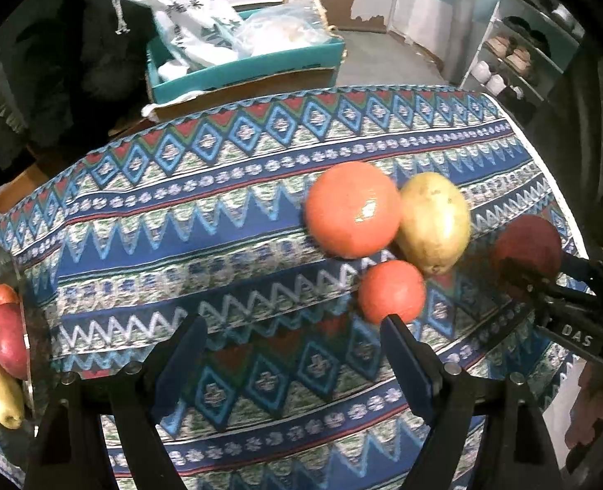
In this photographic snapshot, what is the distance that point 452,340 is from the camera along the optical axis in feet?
0.549

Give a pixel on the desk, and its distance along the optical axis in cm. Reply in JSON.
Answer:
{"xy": [252, 224], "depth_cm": 19.4}

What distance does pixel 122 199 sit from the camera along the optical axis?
0.179m

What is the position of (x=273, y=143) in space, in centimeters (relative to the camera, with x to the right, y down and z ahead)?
(-2.5, -9.4, 21.8)

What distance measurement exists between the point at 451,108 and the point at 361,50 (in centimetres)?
119.0

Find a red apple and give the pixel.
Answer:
(11, 333)

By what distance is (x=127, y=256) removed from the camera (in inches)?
6.40

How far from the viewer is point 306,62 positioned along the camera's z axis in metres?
0.364

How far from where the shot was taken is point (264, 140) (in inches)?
8.57

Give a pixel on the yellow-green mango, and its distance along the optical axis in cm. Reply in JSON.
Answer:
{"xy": [434, 223], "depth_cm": 15.2}

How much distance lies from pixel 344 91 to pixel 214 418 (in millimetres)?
320

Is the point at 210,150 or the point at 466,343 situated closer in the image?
the point at 466,343

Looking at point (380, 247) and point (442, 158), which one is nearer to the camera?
point (380, 247)

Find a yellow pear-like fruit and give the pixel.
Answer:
[1,394]

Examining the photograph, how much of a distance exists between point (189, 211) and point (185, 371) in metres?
0.141

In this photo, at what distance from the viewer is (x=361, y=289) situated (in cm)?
15.9

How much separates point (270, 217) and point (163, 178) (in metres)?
0.104

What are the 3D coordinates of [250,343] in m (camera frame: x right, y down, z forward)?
(-0.034, 0.066, 0.159)

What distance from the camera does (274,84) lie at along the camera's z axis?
38.1 centimetres

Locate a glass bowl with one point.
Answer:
(24,282)

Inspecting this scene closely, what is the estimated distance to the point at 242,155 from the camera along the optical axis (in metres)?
0.213

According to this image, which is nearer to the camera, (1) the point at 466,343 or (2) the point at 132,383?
(2) the point at 132,383
